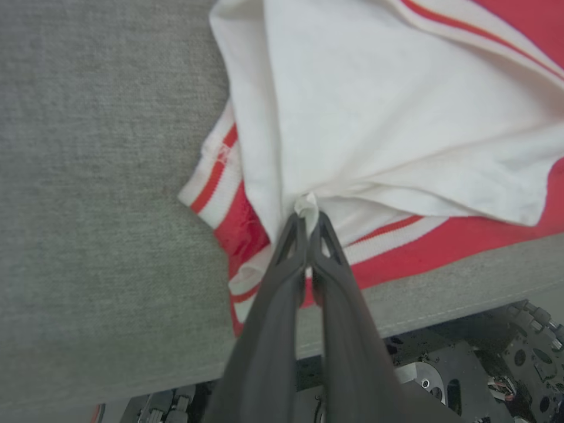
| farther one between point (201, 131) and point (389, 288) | Point (389, 288) |
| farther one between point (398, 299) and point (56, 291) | Point (398, 299) |
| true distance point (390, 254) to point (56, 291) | 0.128 meters |
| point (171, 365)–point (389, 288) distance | 0.102 meters |
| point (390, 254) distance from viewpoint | 0.126 meters |
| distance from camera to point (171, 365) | 0.115 meters |
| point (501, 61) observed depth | 0.110 meters |
